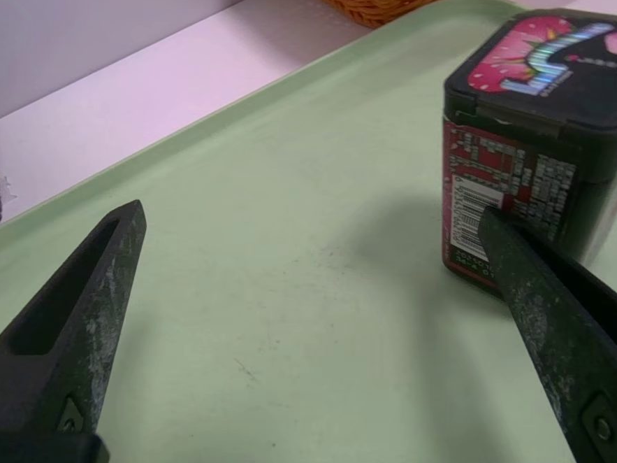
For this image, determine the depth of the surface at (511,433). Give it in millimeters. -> 135 mm
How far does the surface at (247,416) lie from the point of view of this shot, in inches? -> 6.0 in
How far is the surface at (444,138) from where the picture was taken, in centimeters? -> 12.3 cm
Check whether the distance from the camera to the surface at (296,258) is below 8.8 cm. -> No
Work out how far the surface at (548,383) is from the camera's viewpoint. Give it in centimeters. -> 9.6 cm
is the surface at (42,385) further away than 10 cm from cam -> No
